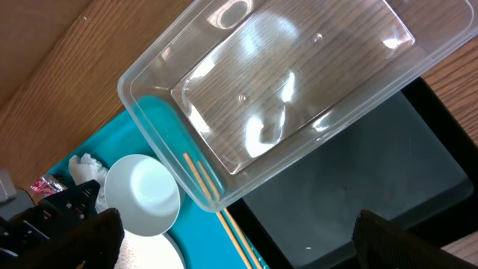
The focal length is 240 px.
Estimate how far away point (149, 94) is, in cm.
34.3
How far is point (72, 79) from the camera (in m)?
0.405
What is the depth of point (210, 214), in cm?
36.8
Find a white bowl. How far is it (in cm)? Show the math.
Pixel: (142, 190)
Edge pixels: (116, 161), (168, 228)
Span in pixels = sqrt((168 - 116)**2 + (228 - 161)**2) = 85 px
True span ~ 12.4 cm
Depth = focal length * true span / span in pixels = 240 * 12.4 / 85 = 35.0 cm
